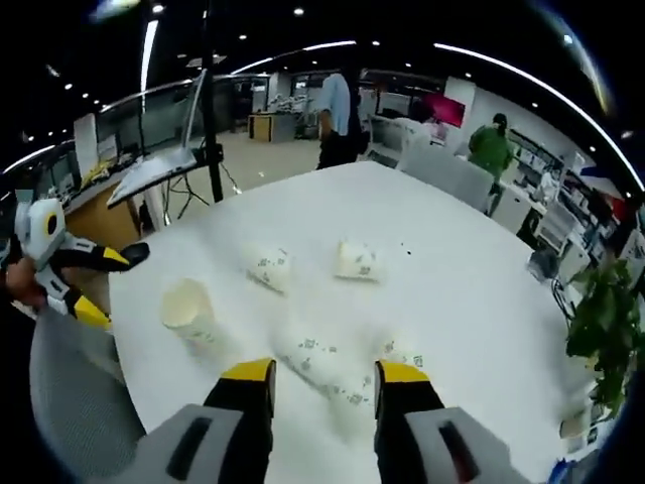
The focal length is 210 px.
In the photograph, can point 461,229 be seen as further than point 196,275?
Yes

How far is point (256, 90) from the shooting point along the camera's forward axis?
4202 mm

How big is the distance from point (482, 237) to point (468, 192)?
1.004ft

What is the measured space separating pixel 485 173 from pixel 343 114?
1232mm

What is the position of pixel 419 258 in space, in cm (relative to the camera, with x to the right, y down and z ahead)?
(22.3, 0.1, 45.3)

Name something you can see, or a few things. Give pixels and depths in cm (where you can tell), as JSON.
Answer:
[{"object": "green potted plant", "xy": [601, 329]}, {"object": "mouth-up cup", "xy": [186, 311], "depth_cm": 19.9}, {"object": "nested cups", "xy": [325, 370], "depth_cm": 21.2}]

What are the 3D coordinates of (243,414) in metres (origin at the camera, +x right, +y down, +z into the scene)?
(-0.028, 0.056, 0.056)

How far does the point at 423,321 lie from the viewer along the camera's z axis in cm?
32.6

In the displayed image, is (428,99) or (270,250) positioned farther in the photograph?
(428,99)

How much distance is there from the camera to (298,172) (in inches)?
105.55

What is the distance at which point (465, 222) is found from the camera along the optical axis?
25.32 inches

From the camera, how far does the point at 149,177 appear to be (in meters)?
0.37

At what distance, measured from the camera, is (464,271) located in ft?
1.43

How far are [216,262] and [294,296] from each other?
0.18m

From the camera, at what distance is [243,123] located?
474.8 centimetres

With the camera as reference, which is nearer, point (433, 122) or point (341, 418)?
point (341, 418)

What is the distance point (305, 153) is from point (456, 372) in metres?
3.90

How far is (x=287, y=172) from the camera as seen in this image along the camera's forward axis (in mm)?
2673
